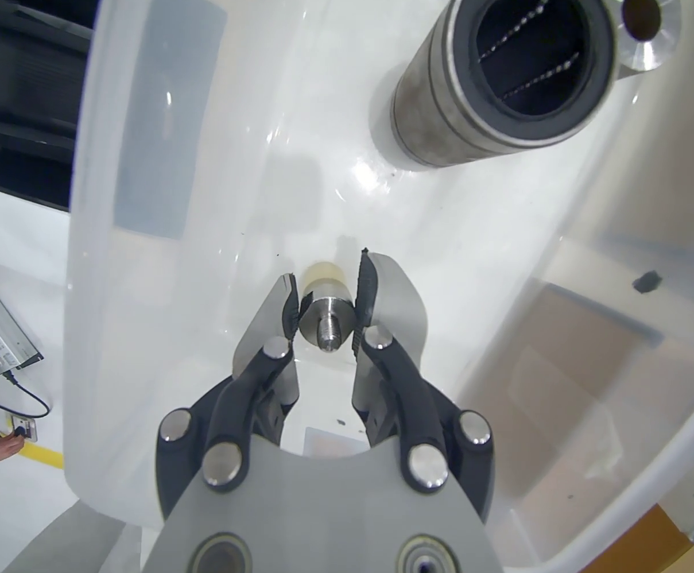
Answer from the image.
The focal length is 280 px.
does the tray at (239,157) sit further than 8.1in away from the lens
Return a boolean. False
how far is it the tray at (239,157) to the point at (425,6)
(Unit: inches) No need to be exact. Straight line: 4in.
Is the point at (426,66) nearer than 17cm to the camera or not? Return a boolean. True
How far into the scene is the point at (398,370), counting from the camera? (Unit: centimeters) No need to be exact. Close to 8cm.
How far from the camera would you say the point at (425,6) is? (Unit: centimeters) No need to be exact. About 11cm.
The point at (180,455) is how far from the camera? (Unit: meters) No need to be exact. I'd estimate 0.06m.
